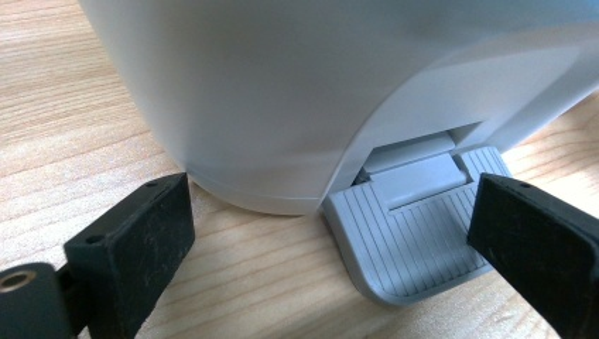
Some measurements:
**Of the spot at pixel 123,168 and the spot at pixel 564,140, which sits deeper in the scene? Answer in a sentence.**
The spot at pixel 564,140 is the farther one.

**Of the spot at pixel 294,286 and the spot at pixel 16,19, which sits deeper in the scene? Answer in a sentence.**
The spot at pixel 16,19 is the farther one.

**Of the spot at pixel 530,253 and the spot at pixel 58,38, which sits deeper in the scene? Answer in a sentence.**
The spot at pixel 58,38 is the farther one.

**Need depth of the spot at pixel 216,181 from the camera. Tell me briefly.**
0.082 metres from the camera.

**I'd like to know the distance between the spot at pixel 564,140 and the spot at pixel 216,181. Answer in a sentence.**
It comes to 0.162 metres.

